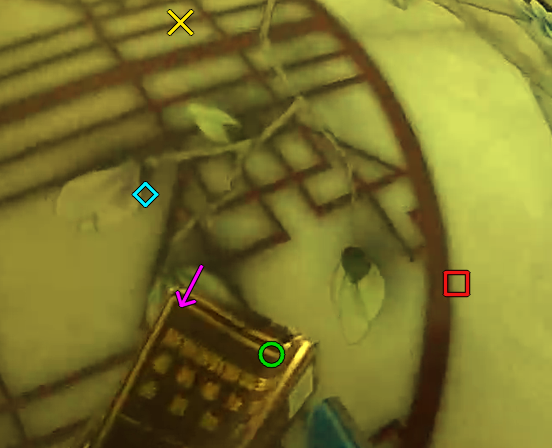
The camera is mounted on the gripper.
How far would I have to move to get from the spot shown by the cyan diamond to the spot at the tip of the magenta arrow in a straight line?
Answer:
2.0 inches.
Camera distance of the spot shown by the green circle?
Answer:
5.3 inches.
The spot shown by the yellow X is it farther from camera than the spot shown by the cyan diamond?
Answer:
Yes.
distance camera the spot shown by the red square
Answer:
7.5 inches.
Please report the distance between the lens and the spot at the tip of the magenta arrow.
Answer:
5.4 inches.
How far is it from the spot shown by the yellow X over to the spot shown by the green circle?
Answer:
6.1 inches.
